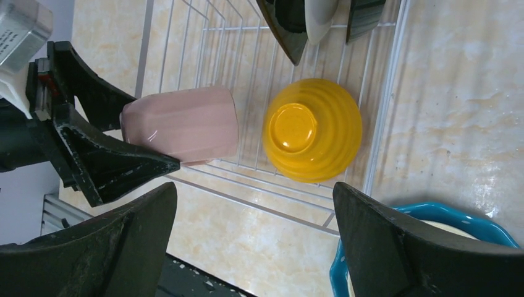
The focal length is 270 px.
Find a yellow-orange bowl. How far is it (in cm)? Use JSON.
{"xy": [311, 135], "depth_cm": 27.5}
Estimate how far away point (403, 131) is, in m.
0.300
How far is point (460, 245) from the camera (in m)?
0.066
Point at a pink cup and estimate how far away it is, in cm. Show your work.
Pixel: (180, 123)
Endpoints: (123, 136), (237, 120)
Apparent span = sqrt((237 - 123)^2 + (136 - 120)^2) = 115 px
Physical span ≈ 11.0 cm
Distance from the camera = focal length * physical span / apparent span = 270 * 11.0 / 115 = 25.8 cm
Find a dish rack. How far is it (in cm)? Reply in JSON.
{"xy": [220, 49], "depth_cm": 42.4}
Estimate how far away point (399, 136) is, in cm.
30.2
